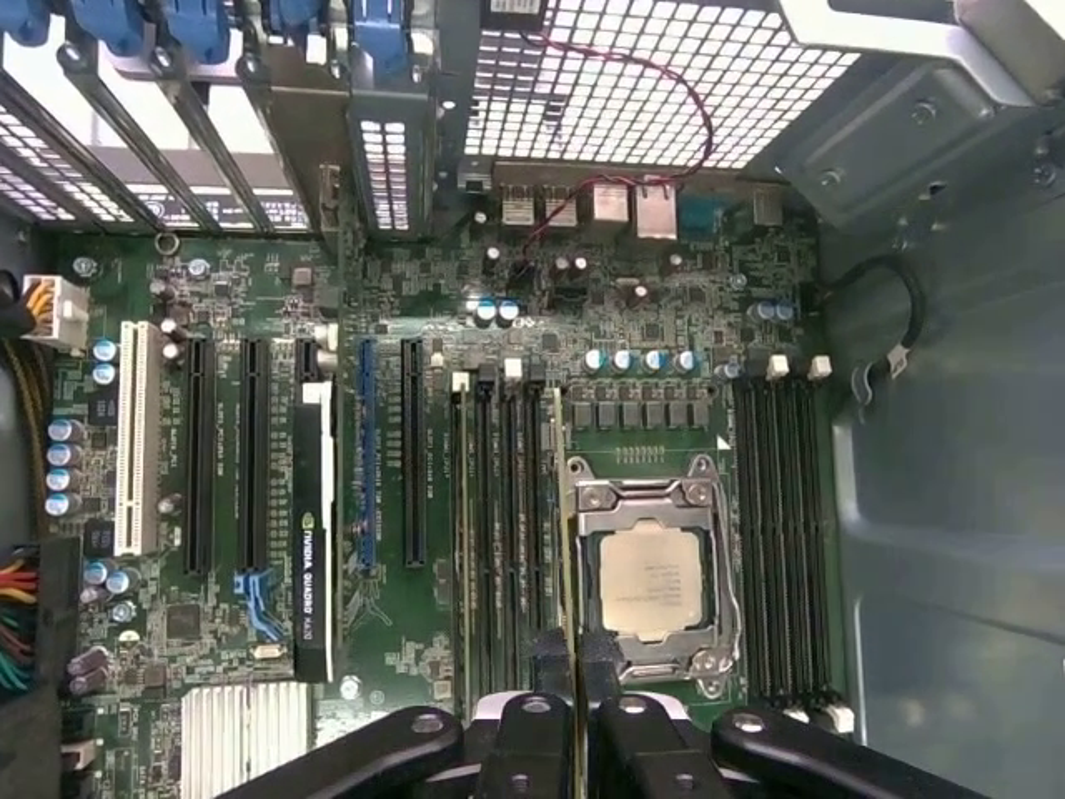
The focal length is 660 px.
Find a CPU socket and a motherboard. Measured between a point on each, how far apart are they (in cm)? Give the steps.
CPU socket: pixel (656, 583), depth ≈ 27.1 cm
Motherboard: pixel (353, 470), depth ≈ 21.8 cm
Difference across the image ≈ 12.2 cm
Depth difference = 27.1 - 21.8 = 5.3 cm
Straight-line distance = √(difference across the image² + depth difference²) = √(12.2² + 5.3²) = 13.3 cm
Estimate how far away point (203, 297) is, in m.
0.261
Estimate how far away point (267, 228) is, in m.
0.261
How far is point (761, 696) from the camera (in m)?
0.279
